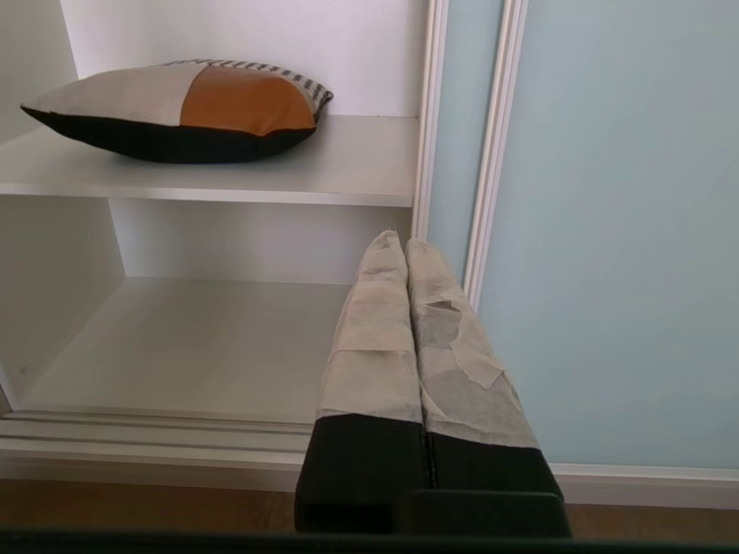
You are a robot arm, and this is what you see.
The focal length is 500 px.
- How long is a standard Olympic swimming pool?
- 50 metres
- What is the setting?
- a white closet with shelves
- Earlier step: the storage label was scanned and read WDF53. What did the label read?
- WDF53
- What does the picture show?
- A gripper with taped fingers points toward a white closet with a patchwork cushion on its upper shelf, beside a pale blue panel.
- Camera distance of point (357, 145)?
- 85.9 cm
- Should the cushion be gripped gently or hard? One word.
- gently
- What depth would a depth sensor at the camera report for the cushion at (175, 107)?
- 67.2 cm
